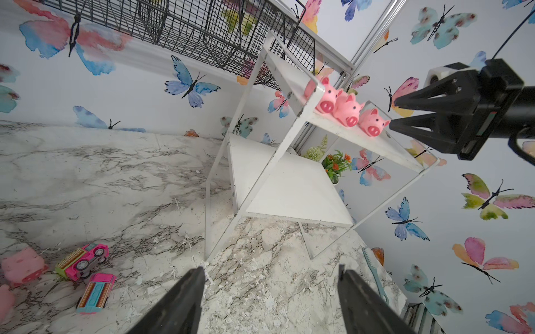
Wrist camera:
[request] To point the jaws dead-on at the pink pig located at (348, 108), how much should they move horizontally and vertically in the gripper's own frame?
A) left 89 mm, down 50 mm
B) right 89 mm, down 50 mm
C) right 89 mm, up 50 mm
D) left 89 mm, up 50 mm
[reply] C) right 89 mm, up 50 mm
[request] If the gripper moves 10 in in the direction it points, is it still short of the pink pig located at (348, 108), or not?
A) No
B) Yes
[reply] A) No
